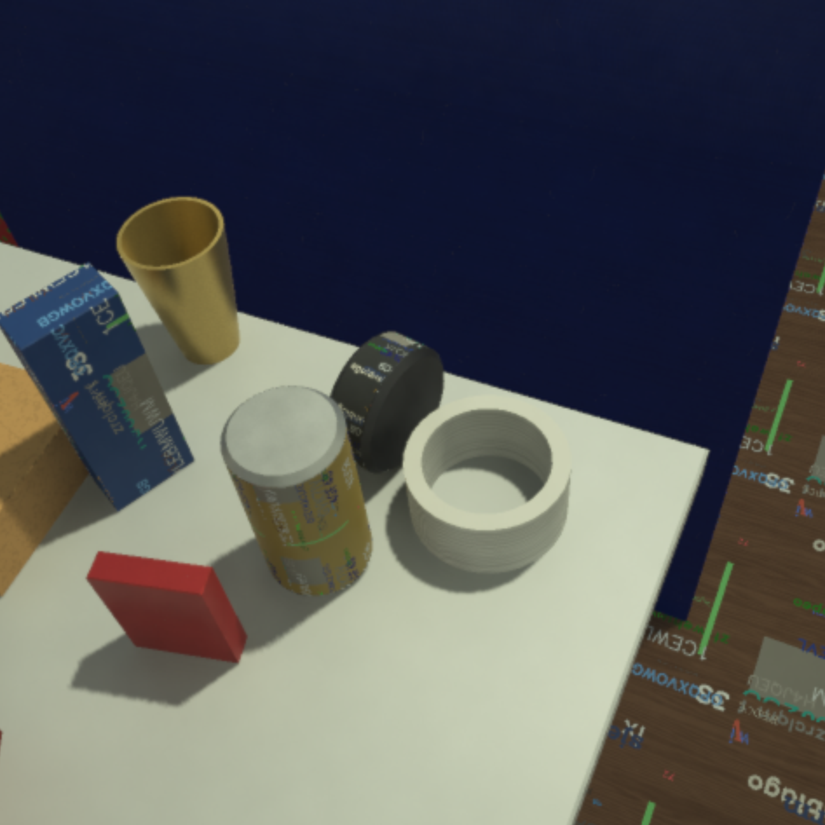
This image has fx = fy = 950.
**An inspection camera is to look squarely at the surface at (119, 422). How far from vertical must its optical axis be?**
approximately 90°

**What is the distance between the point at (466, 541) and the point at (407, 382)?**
approximately 10cm

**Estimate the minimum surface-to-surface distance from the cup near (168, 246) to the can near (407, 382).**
approximately 12cm

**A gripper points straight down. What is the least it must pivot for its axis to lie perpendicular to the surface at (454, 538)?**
approximately 90°

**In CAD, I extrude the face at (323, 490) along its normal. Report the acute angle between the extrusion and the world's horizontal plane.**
approximately 0°

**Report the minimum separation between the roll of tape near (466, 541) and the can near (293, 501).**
approximately 3cm

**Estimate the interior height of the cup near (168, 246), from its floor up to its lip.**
approximately 10cm

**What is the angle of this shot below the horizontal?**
approximately 51°

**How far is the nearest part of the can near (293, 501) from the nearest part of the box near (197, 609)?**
approximately 4cm

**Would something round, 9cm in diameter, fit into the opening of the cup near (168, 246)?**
no

